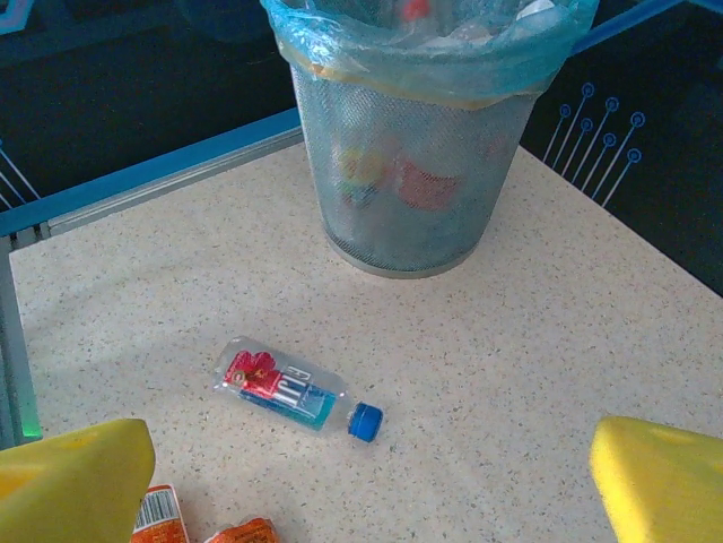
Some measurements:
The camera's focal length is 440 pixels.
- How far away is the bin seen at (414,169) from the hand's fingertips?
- 12 inches
